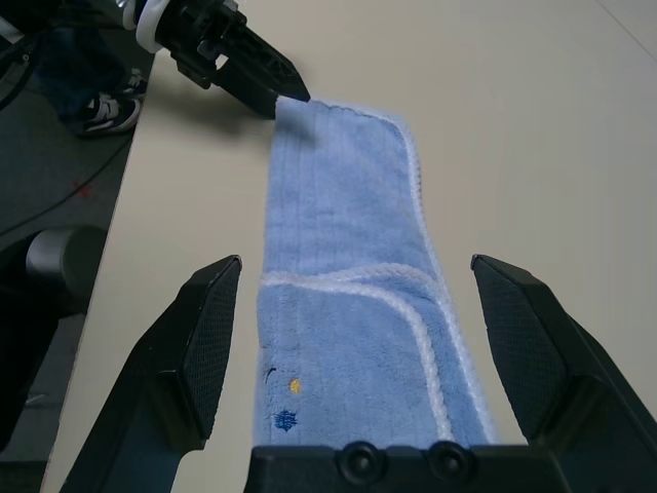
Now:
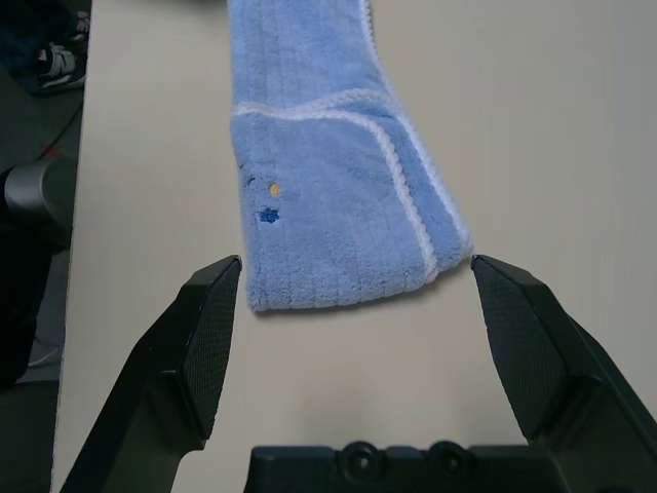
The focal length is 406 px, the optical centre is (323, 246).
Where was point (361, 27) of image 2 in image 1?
[406, 185]
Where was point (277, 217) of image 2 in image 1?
[294, 422]
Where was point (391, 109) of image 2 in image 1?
[431, 291]
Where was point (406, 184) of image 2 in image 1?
[440, 389]
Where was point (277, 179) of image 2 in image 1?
[300, 373]
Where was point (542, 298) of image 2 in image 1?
on the gripper
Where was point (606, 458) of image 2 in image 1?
on the gripper
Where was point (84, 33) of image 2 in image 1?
[134, 88]
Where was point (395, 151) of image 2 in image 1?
[432, 346]
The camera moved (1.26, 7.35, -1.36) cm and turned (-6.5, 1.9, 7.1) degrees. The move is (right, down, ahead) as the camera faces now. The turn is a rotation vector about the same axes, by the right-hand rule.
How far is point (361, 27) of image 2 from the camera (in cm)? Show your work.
Same point in image 1: (406, 185)
Lens distortion: small
With the camera's turn undone = (406, 185) rotated by (6.5, -1.9, -7.1) degrees = (383, 128)
Disparity in y = 128 - 27 = 101 px
Pixels from centre = 128 - 246 = -118 px
Depth = (focal length * move down - pixels from centre * move ahead) / disparity = (406 * 7.35 - (-118) * (-1.36)) / 101 = (2984.1 - 160.48) / 101 = 2823.62 / 101 = 28.0 cm
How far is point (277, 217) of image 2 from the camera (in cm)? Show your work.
Same point in image 1: (294, 422)
Lens distortion: small
With the camera's turn undone = (294, 422) rotated by (6.5, -1.9, -7.1) degrees = (300, 373)
Disparity in y = 373 - 217 = 156 px
Pixels from centre = 373 - 246 = 127 px
Depth = (focal length * move down - pixels from centre * move ahead) / disparity = (406 * 7.35 - 127 * (-1.36)) / 156 = (2984.1 - (-172.72)) / 156 = 3156.82 / 156 = 20.2 cm
